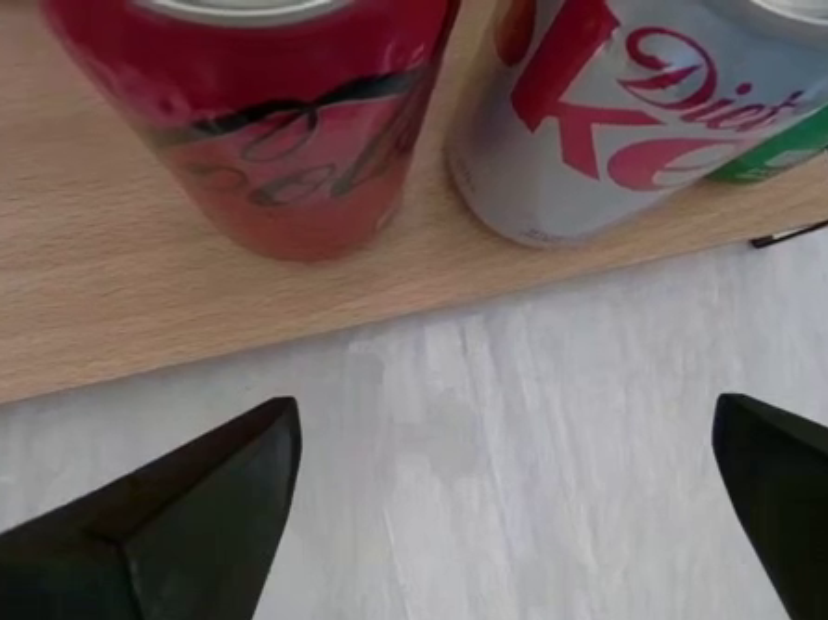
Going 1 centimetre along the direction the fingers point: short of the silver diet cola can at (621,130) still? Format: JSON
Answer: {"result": true}
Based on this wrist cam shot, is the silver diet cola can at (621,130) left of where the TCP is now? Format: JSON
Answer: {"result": false}
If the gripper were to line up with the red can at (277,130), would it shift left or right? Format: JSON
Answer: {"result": "left"}
